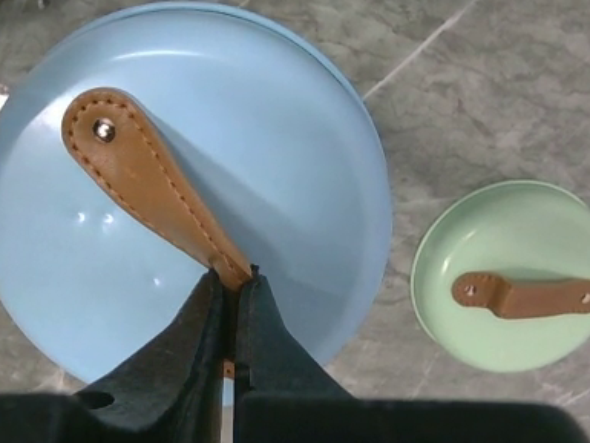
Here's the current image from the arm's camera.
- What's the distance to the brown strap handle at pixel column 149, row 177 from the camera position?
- Looks like 134 millimetres.
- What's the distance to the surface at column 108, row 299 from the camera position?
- Looks like 151 millimetres.
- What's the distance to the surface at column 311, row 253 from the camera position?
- Looks like 148 millimetres.
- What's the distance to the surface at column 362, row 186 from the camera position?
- Looks like 148 millimetres.
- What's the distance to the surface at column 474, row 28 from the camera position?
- Looks like 302 millimetres.
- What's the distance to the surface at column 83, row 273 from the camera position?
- Looks like 148 millimetres.
